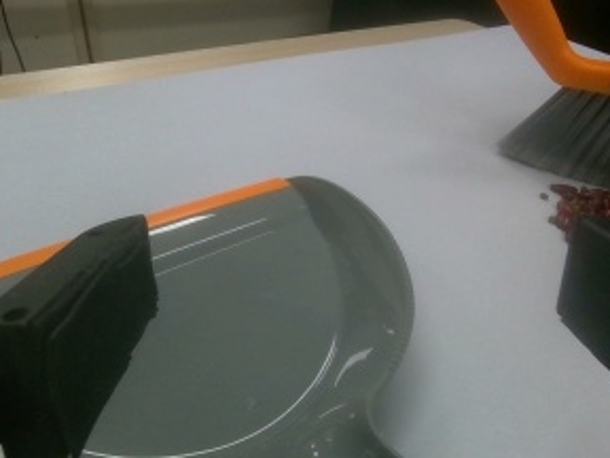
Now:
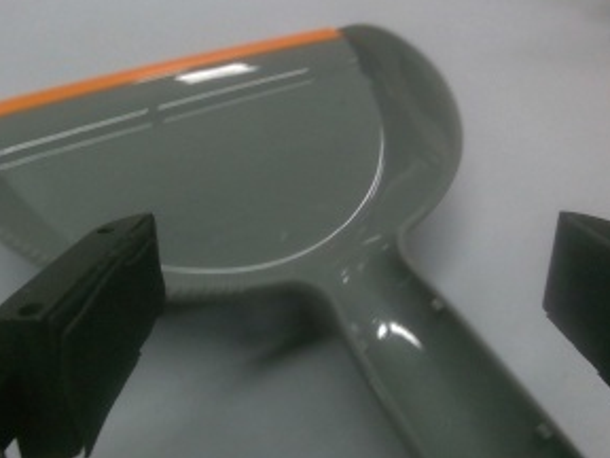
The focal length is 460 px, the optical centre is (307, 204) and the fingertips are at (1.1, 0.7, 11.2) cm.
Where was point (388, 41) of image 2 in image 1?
[330, 189]
